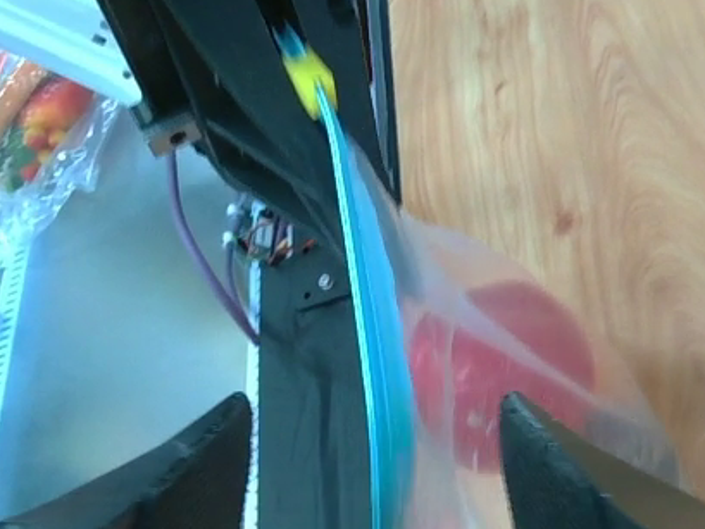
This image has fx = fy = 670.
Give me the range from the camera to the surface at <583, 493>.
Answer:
3.5 in
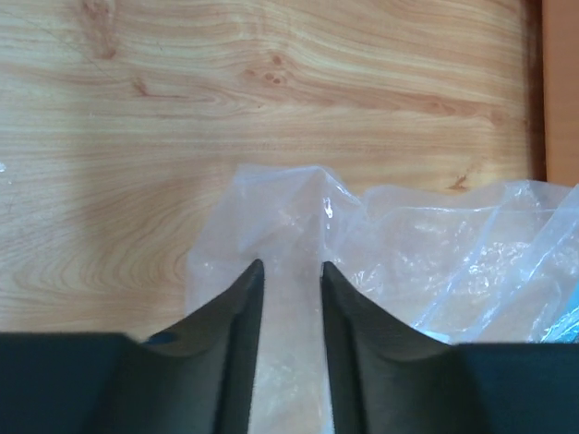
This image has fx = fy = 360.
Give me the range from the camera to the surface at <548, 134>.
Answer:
12.9 in
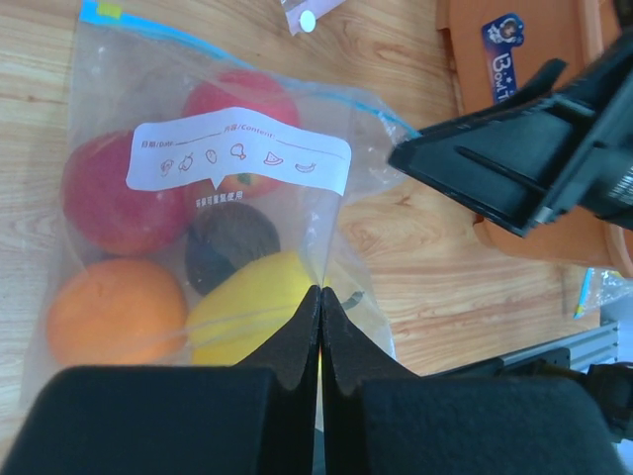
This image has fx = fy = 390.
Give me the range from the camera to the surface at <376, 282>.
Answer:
15.9 in
